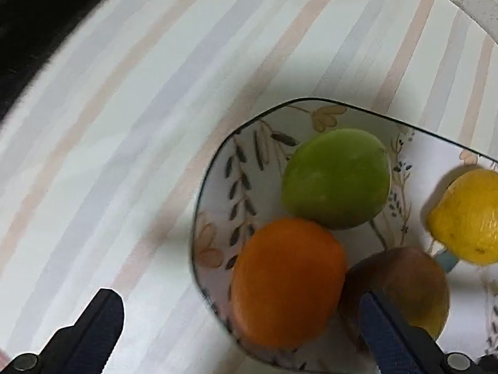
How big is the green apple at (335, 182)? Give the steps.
Actual span ≈ 5.0 cm
Edge pixels: (335, 129), (335, 229)
Apparent span = 229 - 129 = 100 px
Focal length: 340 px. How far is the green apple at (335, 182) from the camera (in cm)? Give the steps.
Distance from the camera = focal length × actual span / apparent span = 340 × 5.0 / 100 = 17.0 cm
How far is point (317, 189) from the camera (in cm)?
15.9
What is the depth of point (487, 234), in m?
0.15
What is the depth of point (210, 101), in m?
0.21
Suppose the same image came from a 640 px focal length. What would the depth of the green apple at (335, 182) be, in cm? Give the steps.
Distance from the camera = focal length × actual span / apparent span = 640 × 5.0 / 100 = 32.0 cm
